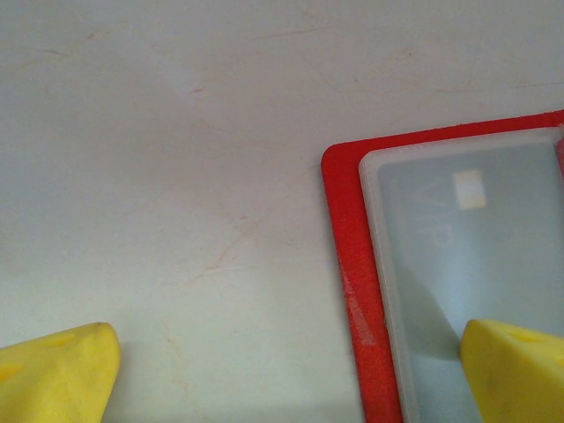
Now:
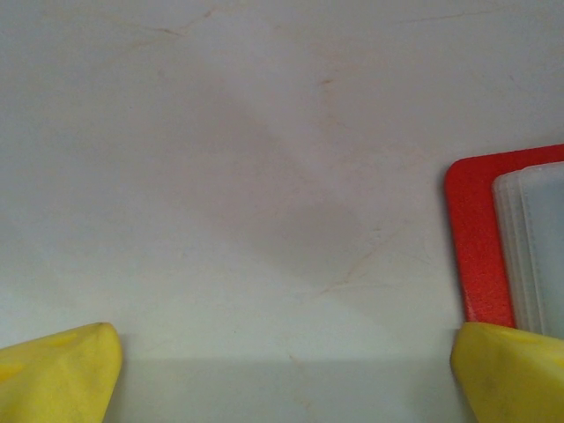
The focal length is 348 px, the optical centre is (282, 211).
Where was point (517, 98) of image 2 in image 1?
[362, 96]
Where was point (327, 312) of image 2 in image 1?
[201, 296]
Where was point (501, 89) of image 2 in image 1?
[348, 90]
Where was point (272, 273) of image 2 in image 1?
[150, 263]
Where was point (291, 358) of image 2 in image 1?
[169, 341]
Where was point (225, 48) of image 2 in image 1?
[106, 65]
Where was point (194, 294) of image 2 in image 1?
[78, 288]
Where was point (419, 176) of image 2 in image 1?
[280, 168]
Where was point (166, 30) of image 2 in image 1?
[53, 51]
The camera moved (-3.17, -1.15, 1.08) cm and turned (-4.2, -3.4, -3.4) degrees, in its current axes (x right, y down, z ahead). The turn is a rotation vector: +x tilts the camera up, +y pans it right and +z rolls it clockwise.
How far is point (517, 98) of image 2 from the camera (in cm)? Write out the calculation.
In image 1: (362, 96)
Lens distortion: small
With the camera's turn undone = (362, 96) rotated by (4.2, 3.4, 3.4) degrees = (394, 71)
Shift in x = 394 − 517 = -123 px
Pixels from centre = 394 − 282 = 112 px
Depth = (focal length × move right − pixels from centre × move ahead) / shift = (348 × (-3.17) − 112 × 1.08) / (-123) = (-1103.16 − 120.96) / (-123) = -1224.12 / (-123) = 10.0 cm
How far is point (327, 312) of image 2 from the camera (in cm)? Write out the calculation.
In image 1: (201, 296)
Lens distortion: small
With the camera's turn undone = (201, 296) rotated by (4.2, 3.4, 3.4) degrees = (219, 264)
Shift in x = 219 − 327 = -108 px
Pixels from centre = 219 − 282 = -63 px
Depth = (focal length × move right − pixels from centre × move ahead) / shift = (348 × (-3.17) − (-63) × 1.08) / (-108) = (-1103.16 − (-68.04)) / (-108) = -1035.12 / (-108) = 9.6 cm
